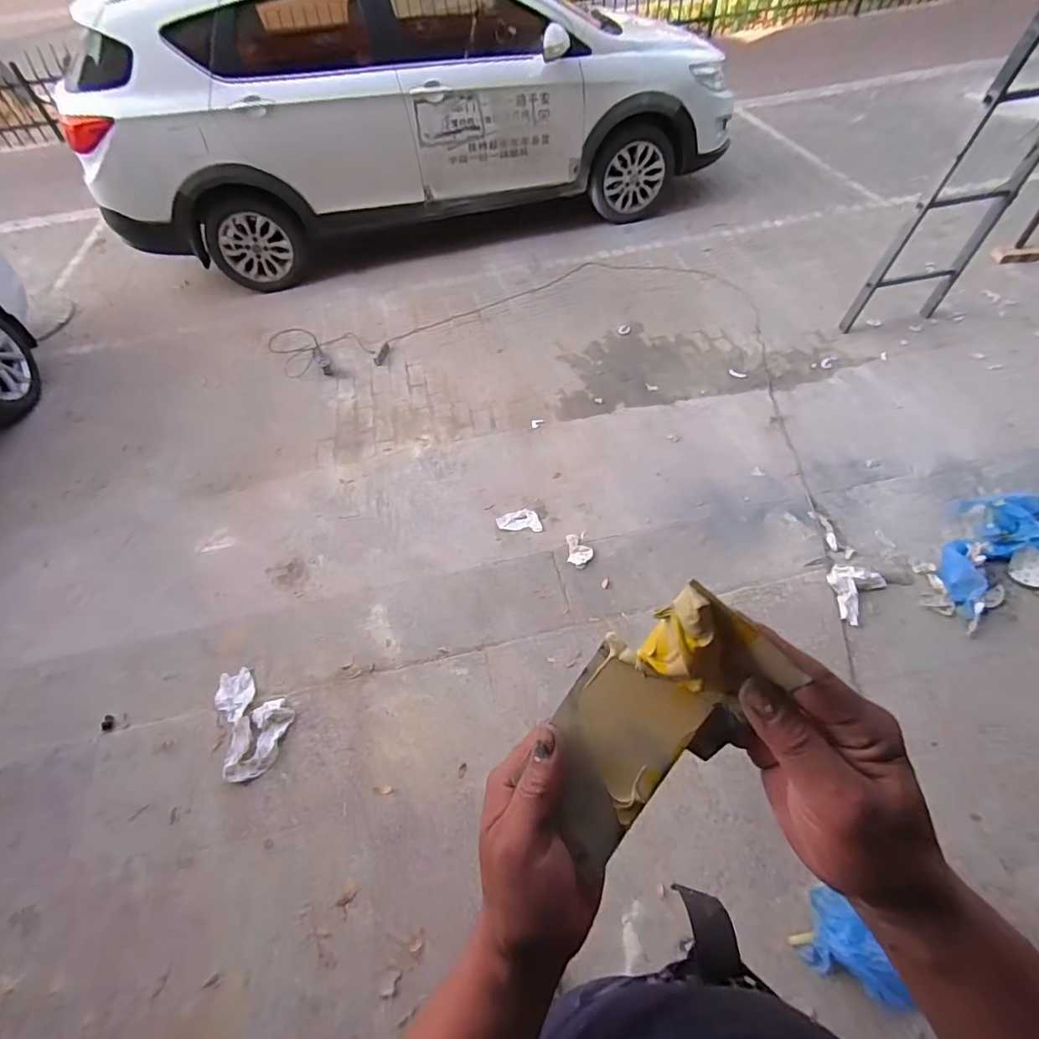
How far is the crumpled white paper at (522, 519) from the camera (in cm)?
198.5
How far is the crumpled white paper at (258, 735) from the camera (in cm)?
150.7
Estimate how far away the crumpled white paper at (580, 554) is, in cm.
184.0
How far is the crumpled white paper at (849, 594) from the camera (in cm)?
163.3
